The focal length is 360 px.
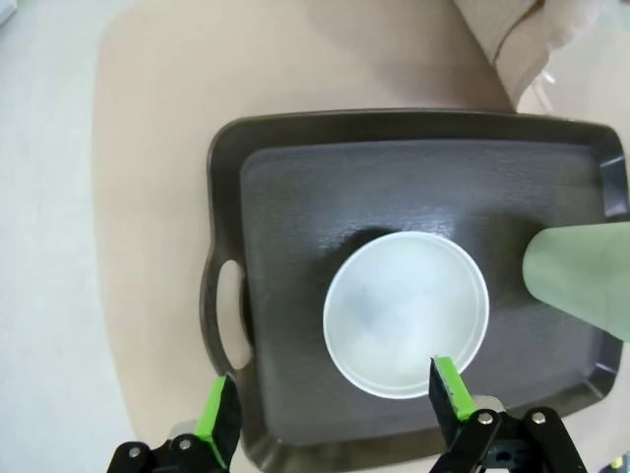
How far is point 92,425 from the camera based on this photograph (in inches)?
10.73

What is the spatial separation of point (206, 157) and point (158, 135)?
4.6 cm

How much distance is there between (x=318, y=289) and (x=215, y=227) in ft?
0.31

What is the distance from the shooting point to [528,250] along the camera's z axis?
0.29 meters

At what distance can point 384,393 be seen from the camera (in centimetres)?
25.0

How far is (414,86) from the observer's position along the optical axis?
0.946 ft

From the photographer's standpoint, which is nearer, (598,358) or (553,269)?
(553,269)

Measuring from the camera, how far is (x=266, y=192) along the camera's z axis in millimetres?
277

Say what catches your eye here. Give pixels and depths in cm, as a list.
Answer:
- white bowl (407, 325): 27.7 cm

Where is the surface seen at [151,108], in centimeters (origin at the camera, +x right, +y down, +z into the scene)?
(-13.3, -11.3, 26.6)

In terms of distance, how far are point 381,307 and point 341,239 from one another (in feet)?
0.21

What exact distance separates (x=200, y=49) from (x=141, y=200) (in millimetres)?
139

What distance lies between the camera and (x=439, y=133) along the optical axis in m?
0.28

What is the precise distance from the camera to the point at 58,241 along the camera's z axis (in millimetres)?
261

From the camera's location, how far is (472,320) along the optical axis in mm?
264

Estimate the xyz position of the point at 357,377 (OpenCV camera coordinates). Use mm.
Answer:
(37, 101, 255)
